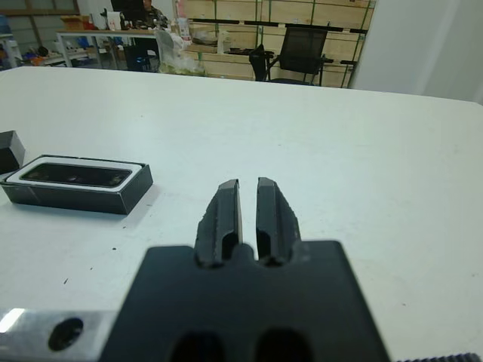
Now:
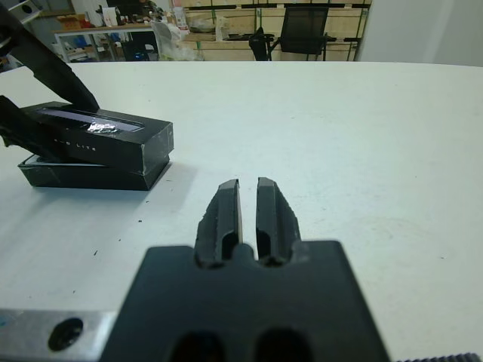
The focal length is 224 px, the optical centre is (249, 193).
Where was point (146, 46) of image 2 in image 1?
[148, 51]
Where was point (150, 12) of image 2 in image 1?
[154, 20]
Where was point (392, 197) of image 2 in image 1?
[364, 237]
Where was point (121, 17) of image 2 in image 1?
[125, 22]
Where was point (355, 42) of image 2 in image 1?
[351, 65]
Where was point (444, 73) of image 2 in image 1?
[430, 106]
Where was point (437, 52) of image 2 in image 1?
[428, 83]
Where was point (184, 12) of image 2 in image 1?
[188, 23]
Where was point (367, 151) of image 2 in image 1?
[346, 185]
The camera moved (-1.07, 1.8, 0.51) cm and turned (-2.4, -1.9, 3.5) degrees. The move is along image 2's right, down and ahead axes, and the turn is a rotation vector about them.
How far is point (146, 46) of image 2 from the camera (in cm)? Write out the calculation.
Match in image 1: (148, 51)
Lens distortion: small
Corrected for the turn = (148, 51) rotated by (2.4, 1.9, -3.5) degrees = (145, 46)
Shift in x = 145 − 146 = -1 px, too small to triangulate
Depth ≈ 306.5 cm
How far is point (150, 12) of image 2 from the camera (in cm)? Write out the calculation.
Match in image 1: (154, 20)
Lens distortion: small
Corrected for the turn = (154, 20) rotated by (2.4, 1.9, -3.5) degrees = (149, 13)
Shift in x = 149 − 150 = -1 px, too small to triangulate
Depth ≈ 281.3 cm
